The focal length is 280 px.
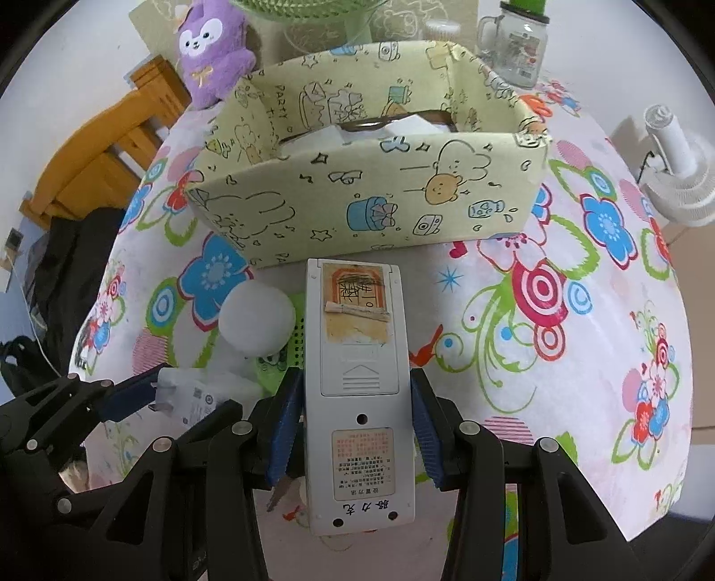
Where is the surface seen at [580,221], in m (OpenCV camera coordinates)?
(0.207, -0.078, 0.181)

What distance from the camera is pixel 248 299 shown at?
17.1 cm

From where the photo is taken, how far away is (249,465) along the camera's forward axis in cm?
6.5

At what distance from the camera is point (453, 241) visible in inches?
7.30

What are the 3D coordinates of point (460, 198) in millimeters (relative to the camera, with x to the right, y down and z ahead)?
(58, -59, 136)

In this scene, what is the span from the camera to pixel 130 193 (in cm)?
56.5

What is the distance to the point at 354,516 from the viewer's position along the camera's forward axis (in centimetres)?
8.6

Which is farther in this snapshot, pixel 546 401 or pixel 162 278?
pixel 162 278

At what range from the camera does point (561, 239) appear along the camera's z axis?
0.585ft

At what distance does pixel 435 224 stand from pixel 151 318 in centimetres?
25.8

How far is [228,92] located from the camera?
31.0 centimetres

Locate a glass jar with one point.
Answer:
(514, 49)

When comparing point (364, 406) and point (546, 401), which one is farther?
point (546, 401)

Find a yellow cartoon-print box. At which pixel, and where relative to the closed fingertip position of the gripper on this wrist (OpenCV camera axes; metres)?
(371, 192), offset (0.007, -0.093, 0.001)

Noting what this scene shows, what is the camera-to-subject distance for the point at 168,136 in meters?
0.329

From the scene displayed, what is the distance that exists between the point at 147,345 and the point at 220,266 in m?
0.108

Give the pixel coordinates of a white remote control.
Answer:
(358,371)

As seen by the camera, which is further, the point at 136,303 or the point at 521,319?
the point at 136,303

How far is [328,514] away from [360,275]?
10.3cm

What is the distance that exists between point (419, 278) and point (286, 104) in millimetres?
195
